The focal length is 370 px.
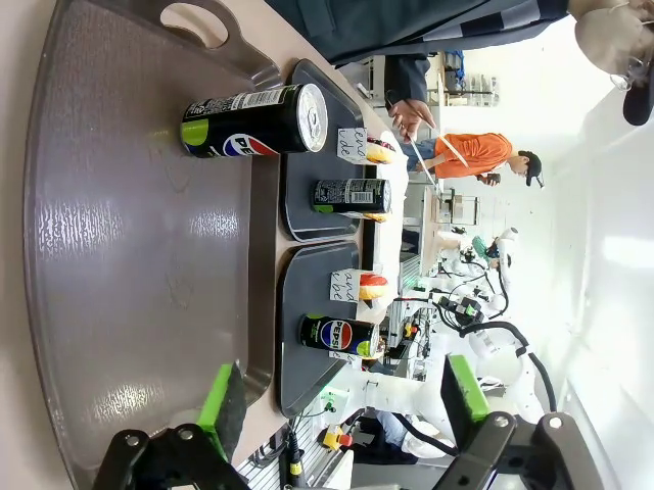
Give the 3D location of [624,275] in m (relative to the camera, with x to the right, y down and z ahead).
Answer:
(2.536, 0.094, 2.528)

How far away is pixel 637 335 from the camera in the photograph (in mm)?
2261

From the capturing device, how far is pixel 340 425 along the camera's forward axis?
1221mm

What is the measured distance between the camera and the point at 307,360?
59.8cm

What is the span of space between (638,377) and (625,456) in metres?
0.679

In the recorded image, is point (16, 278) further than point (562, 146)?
No

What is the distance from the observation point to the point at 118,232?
0.770ft

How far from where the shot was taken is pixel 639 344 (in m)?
2.219

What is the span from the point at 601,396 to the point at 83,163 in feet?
12.409

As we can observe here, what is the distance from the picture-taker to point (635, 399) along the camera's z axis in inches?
83.53

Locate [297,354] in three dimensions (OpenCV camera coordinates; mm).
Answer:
(-57, 140, 560)

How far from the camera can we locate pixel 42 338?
17.9 cm

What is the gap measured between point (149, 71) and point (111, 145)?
69 millimetres

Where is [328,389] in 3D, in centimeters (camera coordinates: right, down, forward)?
(-1.9, 39.4, 111.7)

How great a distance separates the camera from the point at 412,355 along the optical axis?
2817 mm

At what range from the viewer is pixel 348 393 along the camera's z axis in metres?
1.088

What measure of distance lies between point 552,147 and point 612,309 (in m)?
1.890

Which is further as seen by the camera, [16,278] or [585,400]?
[585,400]

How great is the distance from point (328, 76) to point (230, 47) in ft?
0.919

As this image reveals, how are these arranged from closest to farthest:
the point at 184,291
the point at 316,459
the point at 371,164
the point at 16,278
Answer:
the point at 16,278
the point at 184,291
the point at 371,164
the point at 316,459

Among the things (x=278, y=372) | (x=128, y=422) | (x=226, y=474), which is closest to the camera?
(x=226, y=474)

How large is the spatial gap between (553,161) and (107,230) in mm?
4371
